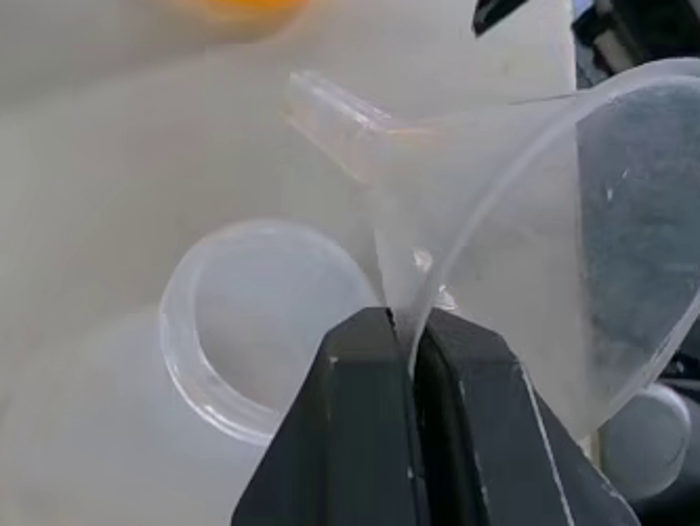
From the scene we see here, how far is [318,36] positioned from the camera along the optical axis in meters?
0.36

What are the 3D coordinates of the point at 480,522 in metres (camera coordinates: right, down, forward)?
(0.010, 0.019, 0.061)

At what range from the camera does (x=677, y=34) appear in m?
0.28

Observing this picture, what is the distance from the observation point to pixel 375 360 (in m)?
0.07

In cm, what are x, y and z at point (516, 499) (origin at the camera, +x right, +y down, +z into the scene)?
(1.2, 1.8, 6.3)

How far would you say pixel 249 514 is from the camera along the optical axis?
65 millimetres

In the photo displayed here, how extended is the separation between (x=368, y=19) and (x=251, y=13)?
5.7 cm

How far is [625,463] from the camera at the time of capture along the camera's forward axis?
0.51 meters

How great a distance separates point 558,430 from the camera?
70 millimetres

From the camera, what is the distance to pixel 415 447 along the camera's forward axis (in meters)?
0.07

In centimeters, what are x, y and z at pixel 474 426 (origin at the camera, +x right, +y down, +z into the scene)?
(1.0, 1.3, 6.8)

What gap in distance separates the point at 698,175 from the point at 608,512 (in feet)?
0.26

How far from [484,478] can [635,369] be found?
87 millimetres

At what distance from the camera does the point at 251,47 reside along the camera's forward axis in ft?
1.14

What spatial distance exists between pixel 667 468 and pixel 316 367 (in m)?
0.47

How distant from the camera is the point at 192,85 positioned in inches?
12.93
